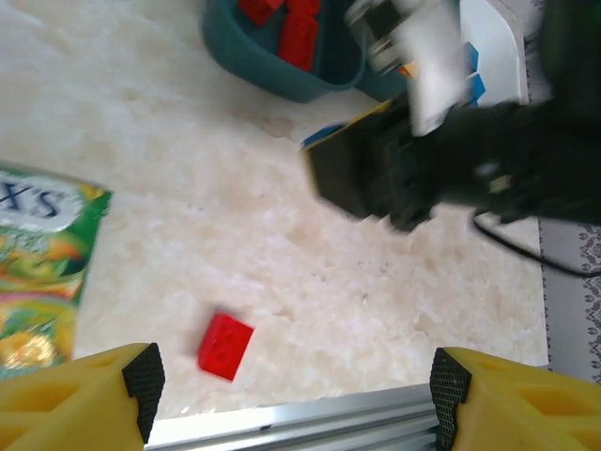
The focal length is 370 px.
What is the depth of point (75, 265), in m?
0.250
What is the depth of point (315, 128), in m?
0.417
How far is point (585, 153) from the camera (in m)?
0.147
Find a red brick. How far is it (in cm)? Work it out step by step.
Location: (226, 346)
Edge pixels: (211, 374), (235, 318)
Apparent size = √((235 - 211)² + (374 - 318)²) = 61 px
True size ≈ 4.7 cm
Depth = focal length × true size / apparent size = 370 × 4.7 / 61 = 28.5 cm
